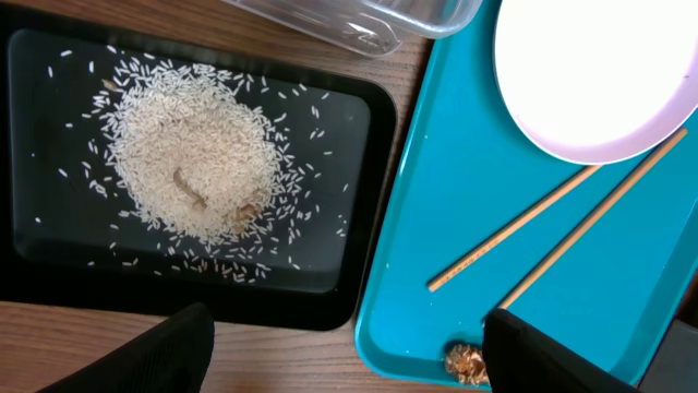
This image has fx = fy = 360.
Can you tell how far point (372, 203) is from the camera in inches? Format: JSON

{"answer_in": 11.1}

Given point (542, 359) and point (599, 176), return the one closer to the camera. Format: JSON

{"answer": "point (542, 359)"}

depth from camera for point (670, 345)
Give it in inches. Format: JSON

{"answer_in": 13.9}

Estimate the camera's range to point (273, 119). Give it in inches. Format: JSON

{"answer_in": 10.3}

